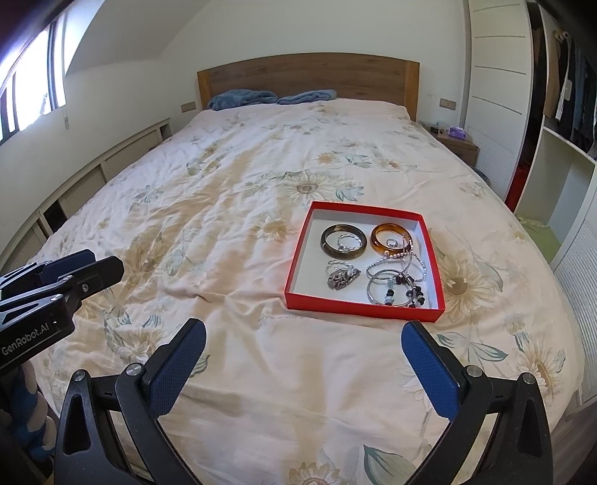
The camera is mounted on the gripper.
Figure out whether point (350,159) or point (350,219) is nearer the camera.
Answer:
Point (350,219) is in front.
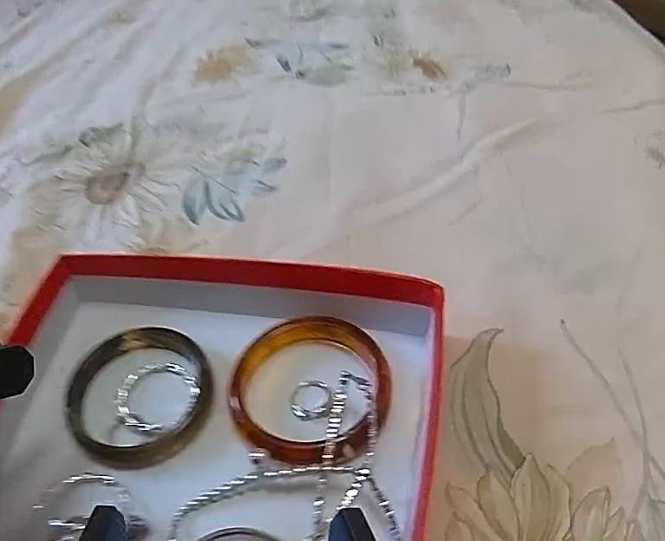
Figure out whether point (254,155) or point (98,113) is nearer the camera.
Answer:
Point (254,155) is in front.
